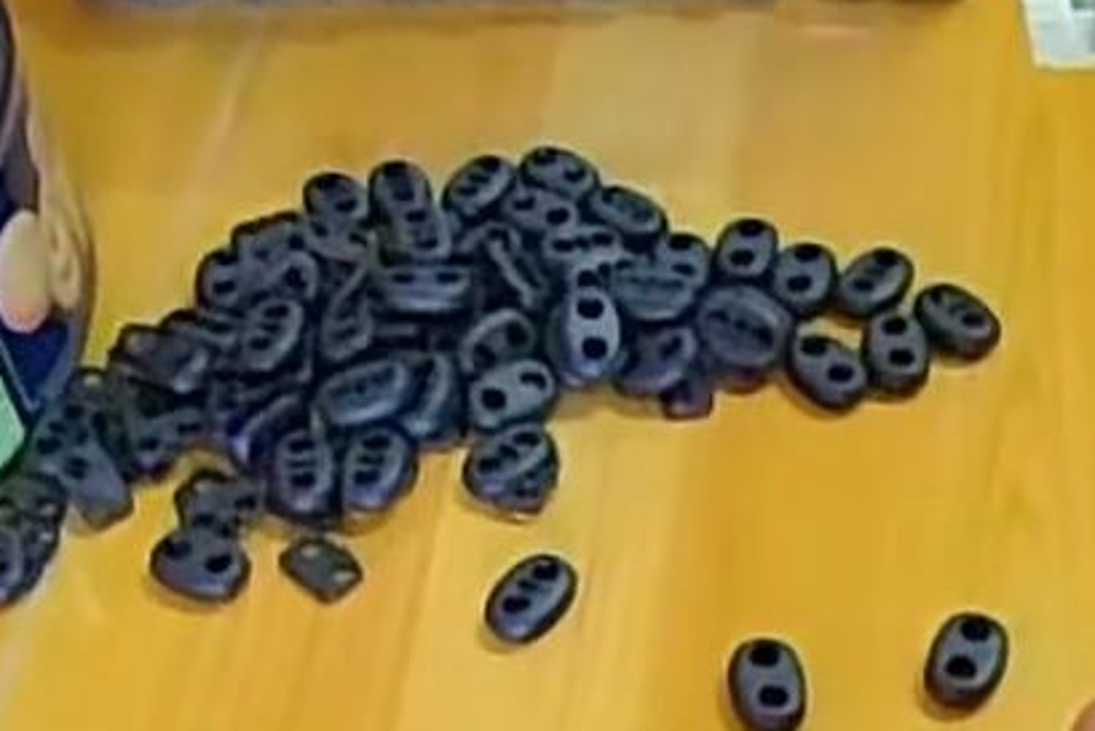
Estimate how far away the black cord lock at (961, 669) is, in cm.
41.9
